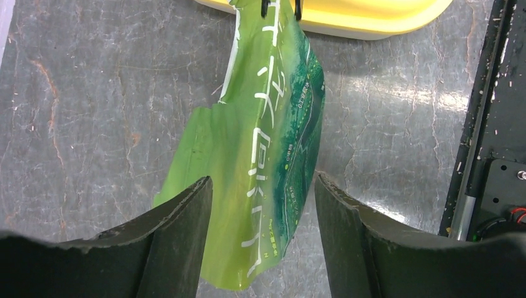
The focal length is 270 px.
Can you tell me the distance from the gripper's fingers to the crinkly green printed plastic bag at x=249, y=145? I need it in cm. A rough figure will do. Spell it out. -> Three centimetres
